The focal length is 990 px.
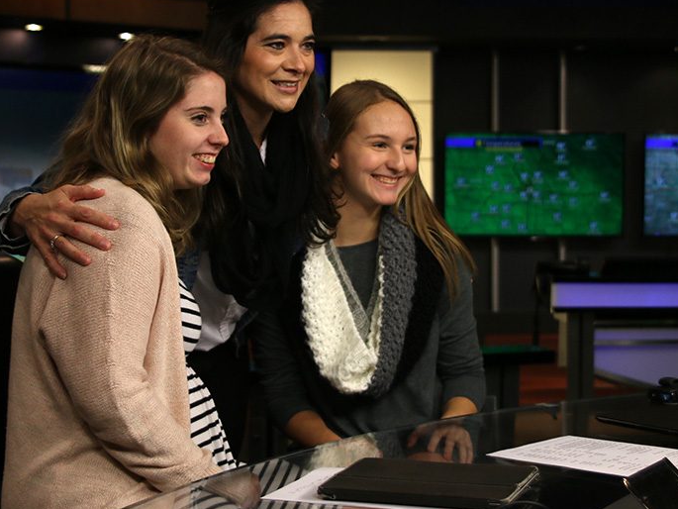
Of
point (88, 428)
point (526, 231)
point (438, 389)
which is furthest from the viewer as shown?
point (526, 231)

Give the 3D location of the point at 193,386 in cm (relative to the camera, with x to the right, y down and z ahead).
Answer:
(-26, 24, 178)

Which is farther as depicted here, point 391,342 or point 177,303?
point 391,342

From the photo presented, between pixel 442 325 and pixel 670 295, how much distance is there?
2.72m

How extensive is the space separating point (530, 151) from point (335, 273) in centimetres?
671

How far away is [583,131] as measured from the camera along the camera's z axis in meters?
8.88

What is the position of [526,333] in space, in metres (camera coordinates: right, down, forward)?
(1.67, 0.70, 8.77)

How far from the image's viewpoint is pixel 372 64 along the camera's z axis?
27.5 ft

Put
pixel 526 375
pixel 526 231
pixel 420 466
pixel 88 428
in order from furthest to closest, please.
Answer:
pixel 526 231, pixel 526 375, pixel 88 428, pixel 420 466

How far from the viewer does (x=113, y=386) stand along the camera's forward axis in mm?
1330

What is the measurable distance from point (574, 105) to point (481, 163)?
43.3 inches

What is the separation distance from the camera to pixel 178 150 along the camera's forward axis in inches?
66.8

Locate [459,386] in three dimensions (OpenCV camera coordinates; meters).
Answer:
(0.28, 0.30, 2.27)

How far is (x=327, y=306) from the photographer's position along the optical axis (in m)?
2.17

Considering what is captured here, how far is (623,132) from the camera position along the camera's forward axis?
8.86 meters

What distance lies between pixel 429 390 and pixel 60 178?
98 cm

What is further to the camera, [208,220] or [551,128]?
[551,128]

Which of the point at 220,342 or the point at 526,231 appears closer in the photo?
the point at 220,342

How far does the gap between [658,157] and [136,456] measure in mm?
8048

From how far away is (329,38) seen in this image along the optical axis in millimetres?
8075

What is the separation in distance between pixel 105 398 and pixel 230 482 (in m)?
0.24

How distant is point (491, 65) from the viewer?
883cm

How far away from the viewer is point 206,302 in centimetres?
211
